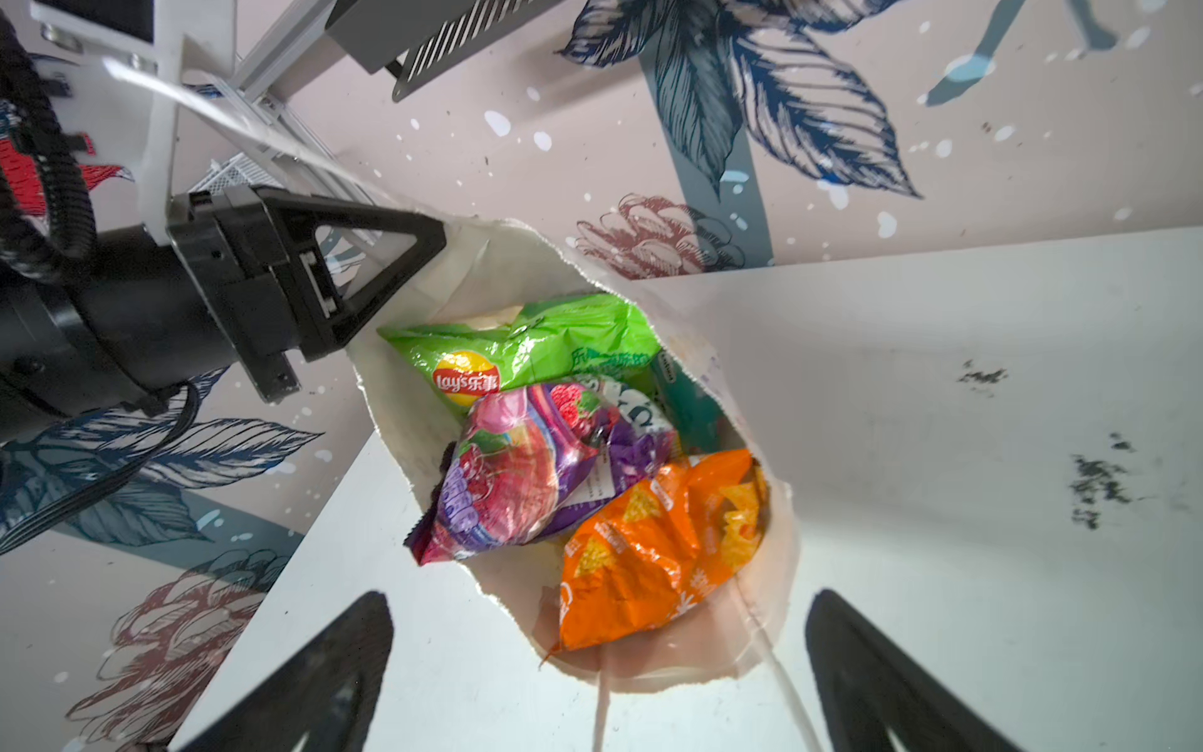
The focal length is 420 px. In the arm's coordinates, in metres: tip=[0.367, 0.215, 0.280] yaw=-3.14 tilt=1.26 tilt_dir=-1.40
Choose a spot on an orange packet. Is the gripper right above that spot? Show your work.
Orange packet: at (650, 541)
Spot straight below the gripper: (795, 734)
Error right in the picture ≈ -0.015 m
Error up in the picture ≈ 0.045 m
Picture right, in the arm's axes = (cos(yaw), sin(yaw)) = (cos(-3.14), sin(-3.14)) = (-1.000, -0.002)
Picture up, in the arm's axes = (-sin(yaw), cos(yaw)) = (0.002, -1.000)
Move = error right · picture right + error up · picture up = -0.015 · (-1.000, -0.002) + 0.045 · (0.002, -1.000) = (0.015, -0.045) m
Goal = tip + move = (0.367, 0.215) + (0.015, -0.045) = (0.382, 0.170) m
Length of the move = √(0.015² + (-0.045)²) = 0.047 m
Lined up (within 0.02 m)? 0.047 ≥ 0.02, so no
